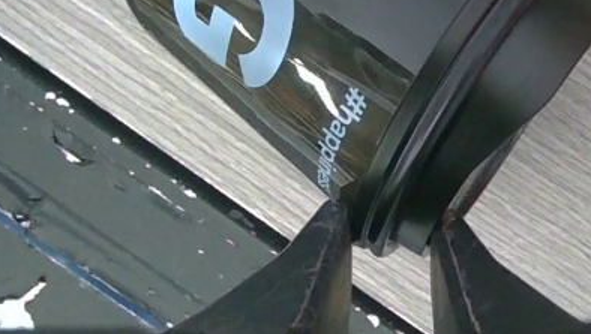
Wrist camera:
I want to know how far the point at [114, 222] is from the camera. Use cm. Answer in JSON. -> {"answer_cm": 26.2}
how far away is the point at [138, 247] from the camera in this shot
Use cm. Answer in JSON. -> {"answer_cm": 26.3}
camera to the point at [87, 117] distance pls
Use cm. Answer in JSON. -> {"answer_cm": 25.0}
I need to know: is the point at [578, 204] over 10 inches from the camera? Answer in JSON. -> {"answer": false}
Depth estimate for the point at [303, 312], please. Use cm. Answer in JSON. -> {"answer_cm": 8.9}
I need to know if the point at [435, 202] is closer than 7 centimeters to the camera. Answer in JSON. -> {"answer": false}
